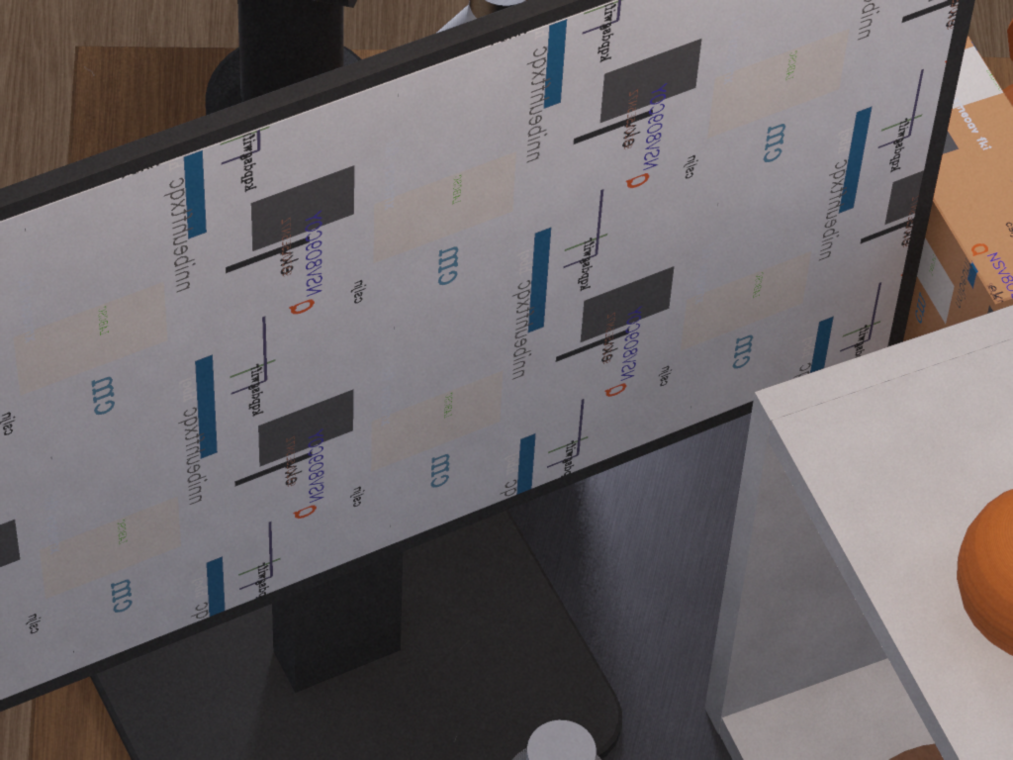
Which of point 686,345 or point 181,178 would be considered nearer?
point 181,178

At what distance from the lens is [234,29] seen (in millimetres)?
2922

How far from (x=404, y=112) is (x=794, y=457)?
9.44 inches

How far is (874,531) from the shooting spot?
1542 millimetres

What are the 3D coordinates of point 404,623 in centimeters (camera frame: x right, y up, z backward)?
(-4.9, -11.7, -180.5)

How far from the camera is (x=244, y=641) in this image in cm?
179.6

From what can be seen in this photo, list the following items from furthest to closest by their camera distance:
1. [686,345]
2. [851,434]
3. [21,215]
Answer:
[686,345]
[851,434]
[21,215]

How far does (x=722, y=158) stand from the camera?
1572 mm

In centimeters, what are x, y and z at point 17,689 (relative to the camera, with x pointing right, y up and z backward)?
(-21.3, -13.4, -164.0)

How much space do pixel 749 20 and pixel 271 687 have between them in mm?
453

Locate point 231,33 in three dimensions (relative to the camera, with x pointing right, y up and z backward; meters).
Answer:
(-0.212, 0.268, -2.920)

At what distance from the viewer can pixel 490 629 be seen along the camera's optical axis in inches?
71.06

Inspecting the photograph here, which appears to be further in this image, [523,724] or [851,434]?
[523,724]

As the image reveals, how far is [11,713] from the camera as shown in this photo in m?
2.571

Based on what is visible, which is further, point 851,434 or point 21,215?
point 851,434

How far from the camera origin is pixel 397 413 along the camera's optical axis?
63.33 inches

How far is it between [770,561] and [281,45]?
15.67 inches

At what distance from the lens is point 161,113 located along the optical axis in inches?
78.35

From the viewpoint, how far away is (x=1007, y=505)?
1480mm

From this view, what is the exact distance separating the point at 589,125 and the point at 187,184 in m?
0.181

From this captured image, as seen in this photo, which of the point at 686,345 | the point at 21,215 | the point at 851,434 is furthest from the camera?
the point at 686,345

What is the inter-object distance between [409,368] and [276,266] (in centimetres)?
12.1

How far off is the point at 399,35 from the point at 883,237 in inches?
50.49
